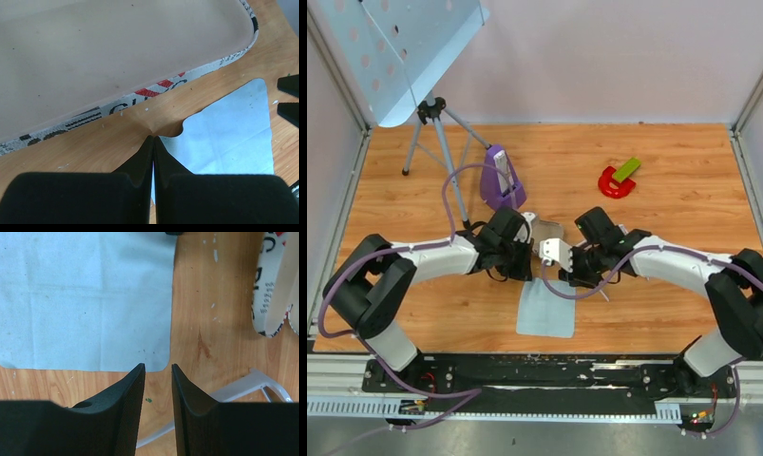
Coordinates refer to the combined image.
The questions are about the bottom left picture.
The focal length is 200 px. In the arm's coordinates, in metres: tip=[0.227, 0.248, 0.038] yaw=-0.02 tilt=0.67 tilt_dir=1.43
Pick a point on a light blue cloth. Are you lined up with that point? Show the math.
Light blue cloth: at (81, 302)
Where the gripper would land if lowered straight down: (156, 360)
Offset right in the picture ≈ -0.058 m
Offset up in the picture ≈ 0.048 m
Picture right, in the arm's axes = (cos(yaw), sin(yaw)) = (cos(-0.02), sin(-0.02)) = (1.000, -0.020)
Picture up, in the arm's axes = (-sin(yaw), cos(yaw)) = (0.020, 1.000)
Move = offset right × picture right + offset up × picture up = -0.058 × (1.000, -0.020) + 0.048 × (0.020, 1.000) = (-0.057, 0.049) m
Target = tip + move = (0.227, 0.248) + (-0.057, 0.049) = (0.170, 0.297) m
Distance to move = √((-0.057)² + 0.049²) = 0.075 m
Lined up (within 0.02 m)? 0.075 ≥ 0.02, so no
